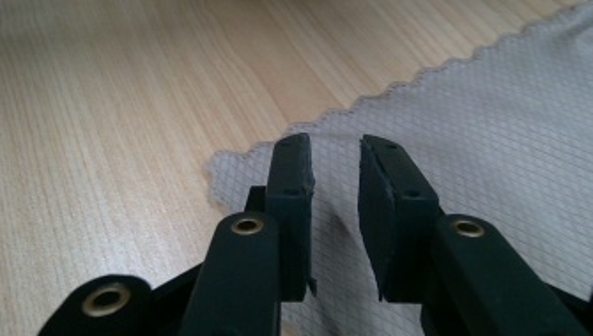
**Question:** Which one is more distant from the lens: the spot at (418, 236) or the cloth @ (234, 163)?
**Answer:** cloth @ (234, 163)

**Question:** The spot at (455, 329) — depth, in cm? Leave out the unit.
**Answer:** 6.6

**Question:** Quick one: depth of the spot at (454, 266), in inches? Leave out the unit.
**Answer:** 2.5

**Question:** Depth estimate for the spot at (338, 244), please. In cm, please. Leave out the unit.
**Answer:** 11.8

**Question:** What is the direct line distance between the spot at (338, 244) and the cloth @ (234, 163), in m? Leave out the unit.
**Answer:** 0.045

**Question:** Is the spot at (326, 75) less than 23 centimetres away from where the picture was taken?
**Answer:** Yes

